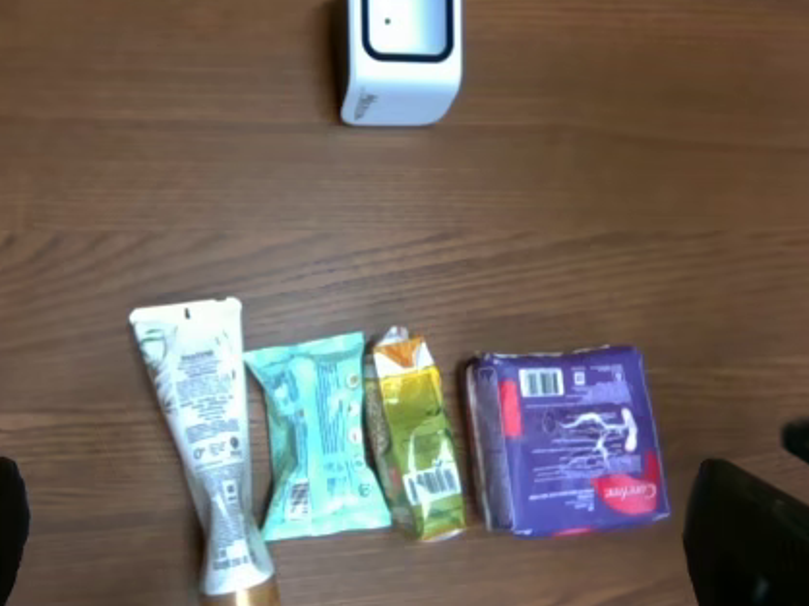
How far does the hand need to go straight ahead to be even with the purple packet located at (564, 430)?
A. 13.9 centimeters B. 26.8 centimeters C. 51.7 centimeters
B
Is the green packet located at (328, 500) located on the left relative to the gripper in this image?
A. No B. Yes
B
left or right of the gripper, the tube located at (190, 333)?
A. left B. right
A
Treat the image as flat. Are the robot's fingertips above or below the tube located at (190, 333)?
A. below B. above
A
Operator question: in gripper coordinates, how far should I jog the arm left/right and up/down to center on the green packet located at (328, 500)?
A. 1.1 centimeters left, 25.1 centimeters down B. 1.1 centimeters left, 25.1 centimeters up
A
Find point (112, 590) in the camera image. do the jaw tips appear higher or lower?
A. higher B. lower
A
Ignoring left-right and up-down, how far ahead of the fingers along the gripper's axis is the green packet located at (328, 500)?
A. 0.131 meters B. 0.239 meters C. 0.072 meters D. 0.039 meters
B
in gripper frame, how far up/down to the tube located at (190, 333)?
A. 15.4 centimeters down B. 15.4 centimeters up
A
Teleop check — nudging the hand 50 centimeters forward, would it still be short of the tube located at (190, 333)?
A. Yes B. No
B
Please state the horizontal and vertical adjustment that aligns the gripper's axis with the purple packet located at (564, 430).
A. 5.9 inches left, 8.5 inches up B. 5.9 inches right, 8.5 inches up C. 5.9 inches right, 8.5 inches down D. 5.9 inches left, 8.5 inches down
C
